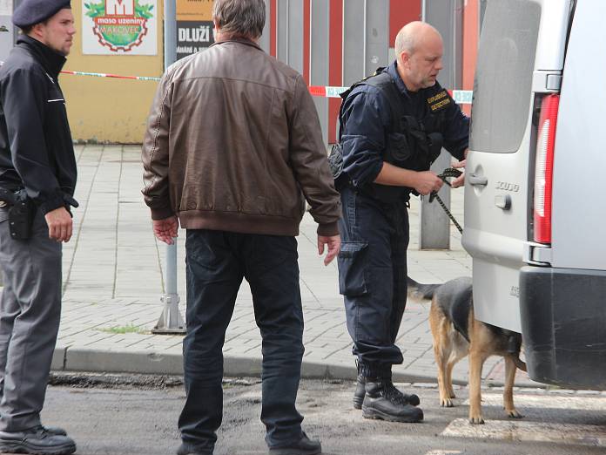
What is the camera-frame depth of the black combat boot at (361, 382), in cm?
1092.2
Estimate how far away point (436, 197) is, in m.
10.898
